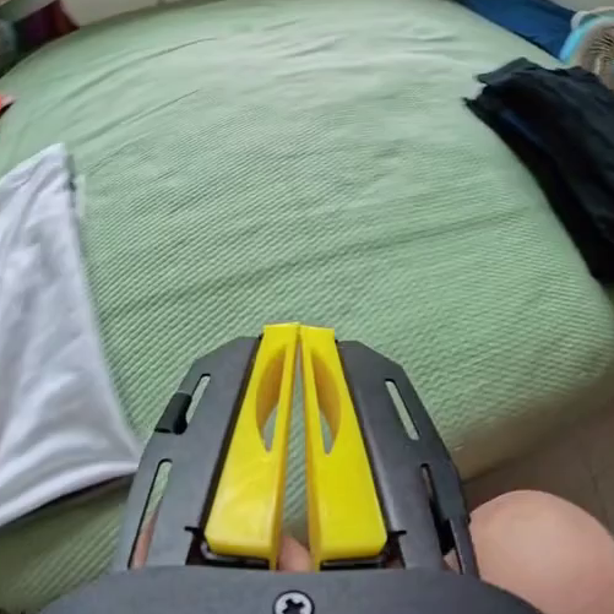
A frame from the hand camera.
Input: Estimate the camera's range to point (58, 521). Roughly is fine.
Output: 22cm.
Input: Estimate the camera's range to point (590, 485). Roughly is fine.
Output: 67cm.
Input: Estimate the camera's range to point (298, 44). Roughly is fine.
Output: 68cm.
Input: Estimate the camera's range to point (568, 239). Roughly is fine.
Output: 39cm.
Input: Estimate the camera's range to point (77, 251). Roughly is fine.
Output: 28cm.
